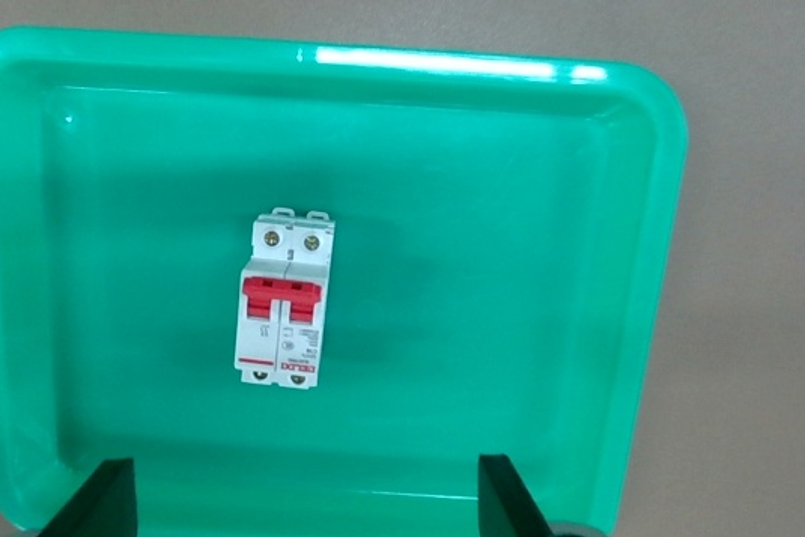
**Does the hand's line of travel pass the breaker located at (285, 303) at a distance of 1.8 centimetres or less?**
nope

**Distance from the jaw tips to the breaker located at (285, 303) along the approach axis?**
7.8 centimetres

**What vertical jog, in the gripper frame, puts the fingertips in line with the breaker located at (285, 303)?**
3.1 centimetres up

